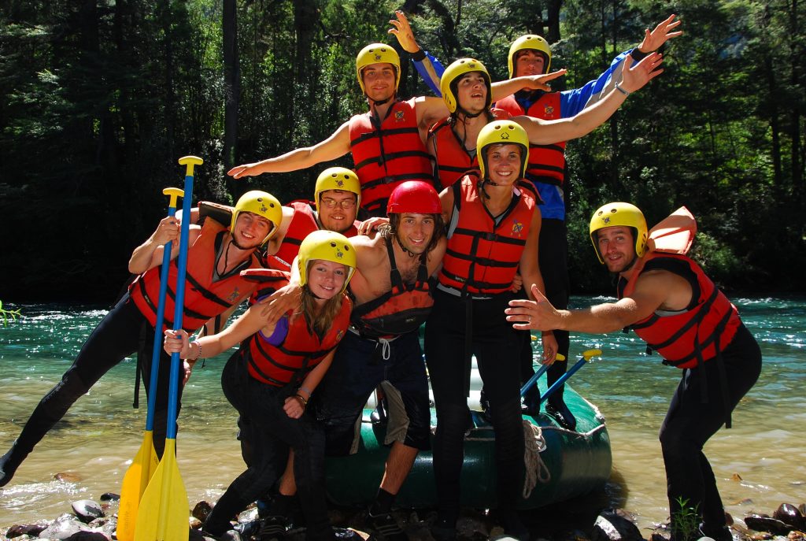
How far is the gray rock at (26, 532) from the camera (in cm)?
399.2
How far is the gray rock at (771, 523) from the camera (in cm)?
437.1
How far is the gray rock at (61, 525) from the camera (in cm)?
388.7
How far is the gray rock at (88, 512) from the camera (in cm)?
435.9
